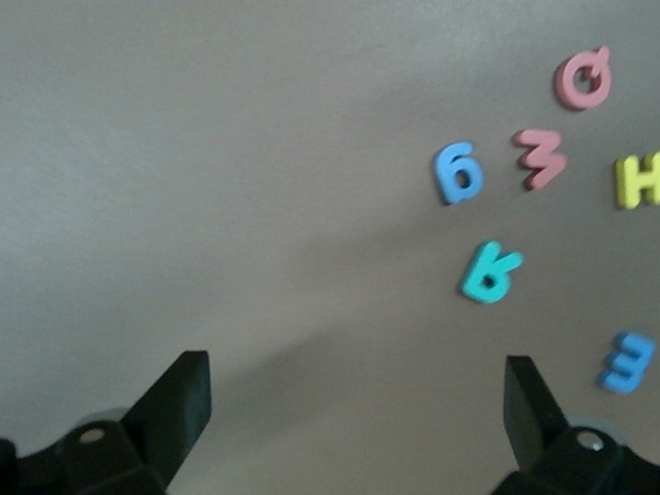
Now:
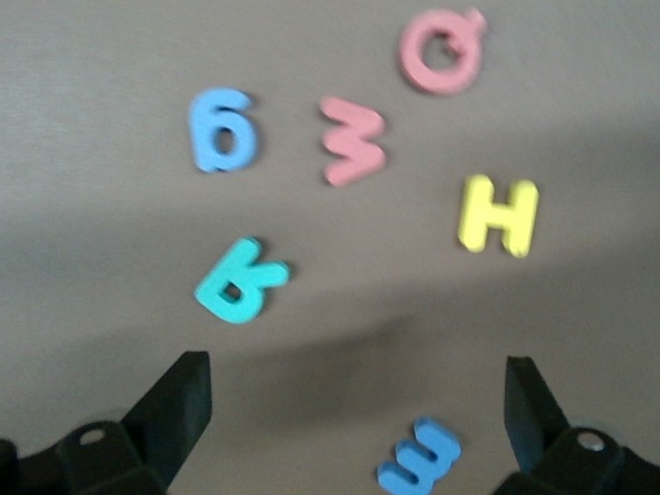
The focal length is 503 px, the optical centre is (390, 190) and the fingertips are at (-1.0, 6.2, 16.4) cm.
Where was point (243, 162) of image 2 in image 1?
[477, 190]
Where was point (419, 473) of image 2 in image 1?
[632, 370]
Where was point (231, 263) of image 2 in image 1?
[484, 260]
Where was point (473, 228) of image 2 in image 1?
[631, 192]
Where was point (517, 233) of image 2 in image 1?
[658, 187]
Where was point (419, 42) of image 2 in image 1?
[573, 77]
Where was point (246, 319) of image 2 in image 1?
[501, 297]
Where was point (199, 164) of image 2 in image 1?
[449, 199]
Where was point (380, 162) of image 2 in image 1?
[562, 164]
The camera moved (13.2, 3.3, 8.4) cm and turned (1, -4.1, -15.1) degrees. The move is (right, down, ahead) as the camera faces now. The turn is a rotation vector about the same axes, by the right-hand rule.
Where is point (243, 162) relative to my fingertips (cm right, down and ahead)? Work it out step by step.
Same point in image 1: (477, 190)
Lens distortion: small
With the camera's turn undone = (477, 190) rotated by (-1, 4.1, 15.1) degrees = (510, 227)
Parallax in x = 510 - 243 = 267 px
Pixels from centre = 510 - 390 = 120 px
Depth = (focal length * move right - pixels from centre * move ahead) / parallax = (503 * 13.2 - 120 * 8.4) / 267 = (6639.6 - 1008) / 267 = 5631.6 / 267 = 21.1 cm
Right of the camera = (x - centre x) * depth / focal length = (243 - 390) * 21.1 / 503 = -6.2 cm
Down from the camera = (y - centre y) * depth / focal length = (162 - 190) * 21.1 / 503 = -1.2 cm
From the fingertips = (right, down, depth) - fingertips = (-6.2, -1.2, 21.1) - (-1.0, 6.2, 16.4) = (-5.2, -7.4, 4.7) cm
Would closing now pinch that exact spot? no
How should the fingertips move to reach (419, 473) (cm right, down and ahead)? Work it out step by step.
Same point in image 1: (632, 370)
Lens distortion: small
With the camera's turn undone = (632, 370) rotated by (-1, 4.1, 15.1) degrees = (620, 451)
Parallax in x = 620 - 419 = 201 px
Pixels from centre = 620 - 390 = 230 px
Depth = (focal length * move right - pixels from centre * move ahead) / parallax = (503 * 13.2 - 230 * 8.4) / 201 = (6639.6 - 1932) / 201 = 4707.6 / 201 = 23.4 cm
Right of the camera = (x - centre x) * depth / focal length = (419 - 390) * 23.4 / 503 = 1.3 cm
Down from the camera = (y - centre y) * depth / focal length = (473 - 190) * 23.4 / 503 = 13.2 cm
From the fingertips = (right, down, depth) - fingertips = (1.3, 13.2, 23.4) - (-1.0, 6.2, 16.4) = (2.3, 7.0, 7.0) cm
Would closing now pinch that exact spot? no
